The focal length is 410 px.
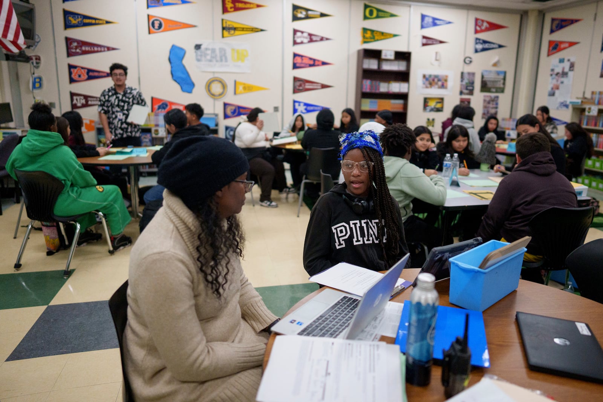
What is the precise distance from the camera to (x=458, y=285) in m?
1.31

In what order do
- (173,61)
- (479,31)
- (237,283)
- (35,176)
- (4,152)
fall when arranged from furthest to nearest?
(479,31) > (173,61) > (4,152) > (35,176) > (237,283)

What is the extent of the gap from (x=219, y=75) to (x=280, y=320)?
6592mm

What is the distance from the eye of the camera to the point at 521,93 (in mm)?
8461

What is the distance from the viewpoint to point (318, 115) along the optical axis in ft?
16.6

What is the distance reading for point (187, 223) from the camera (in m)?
1.10

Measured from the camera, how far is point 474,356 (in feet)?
3.36

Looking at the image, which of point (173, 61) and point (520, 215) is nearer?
point (520, 215)

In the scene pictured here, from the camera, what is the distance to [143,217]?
3.24 metres

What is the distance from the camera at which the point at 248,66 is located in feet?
23.7

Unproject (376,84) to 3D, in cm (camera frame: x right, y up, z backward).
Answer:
(140, 218, -773)

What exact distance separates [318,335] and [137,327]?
500 mm

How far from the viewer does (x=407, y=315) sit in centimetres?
121

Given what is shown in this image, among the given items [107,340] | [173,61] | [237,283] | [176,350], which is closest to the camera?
[176,350]

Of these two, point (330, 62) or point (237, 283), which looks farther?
point (330, 62)

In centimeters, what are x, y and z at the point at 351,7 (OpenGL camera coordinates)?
(92, 352, -751)

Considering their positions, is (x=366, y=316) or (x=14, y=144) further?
(x=14, y=144)

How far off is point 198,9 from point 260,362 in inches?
272

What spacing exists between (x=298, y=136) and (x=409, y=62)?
319 cm

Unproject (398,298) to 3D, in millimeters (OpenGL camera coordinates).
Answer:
(323, -324, -1373)

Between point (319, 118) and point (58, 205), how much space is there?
295cm

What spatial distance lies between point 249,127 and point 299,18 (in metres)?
3.07

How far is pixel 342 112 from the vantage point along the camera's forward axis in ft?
20.5
